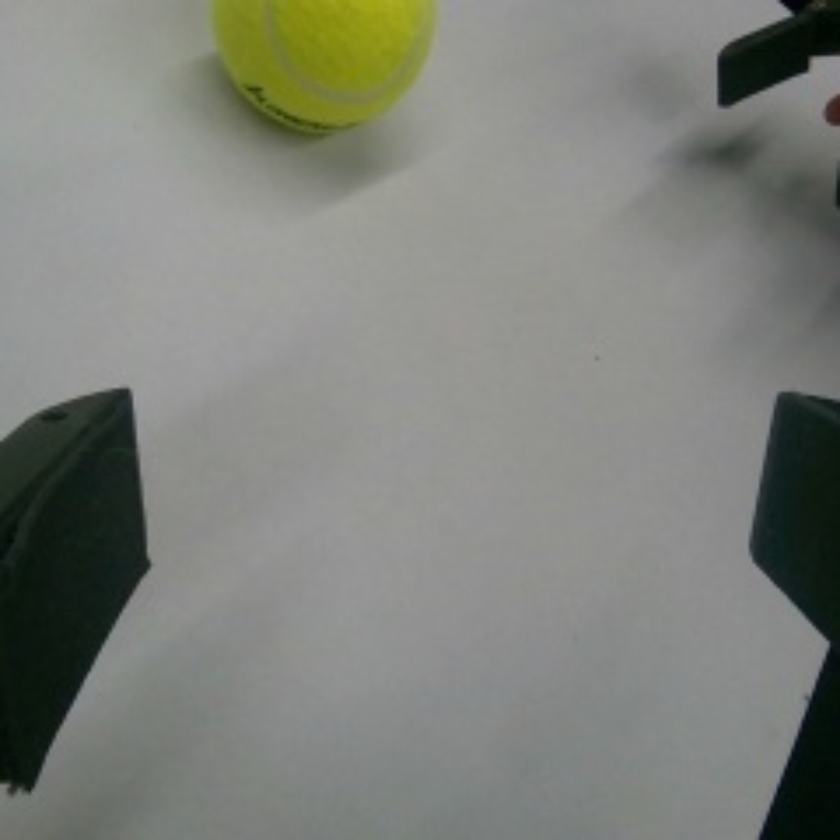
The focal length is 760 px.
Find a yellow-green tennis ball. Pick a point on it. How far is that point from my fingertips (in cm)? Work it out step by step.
Where the fingertips would meet: at (439, 434), depth ≈ 11.2 cm
Yellow-green tennis ball: at (323, 57), depth ≈ 20.8 cm
Ahead = object depth - fingertip depth = 20.8 - 11.2 = 9.6 cm
Right of the fingertips ≈ -2.3 cm
Down from the fingertips ≈ -10.2 cm
Straight-line distance = sqrt(ahead^2 + right^2 + down^2) = sqrt(9.6^2 + (-2.3)^2 + (-10.2)^2) = 14.2 cm
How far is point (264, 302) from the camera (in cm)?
21.3
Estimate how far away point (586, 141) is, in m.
0.313
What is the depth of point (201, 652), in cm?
16.5
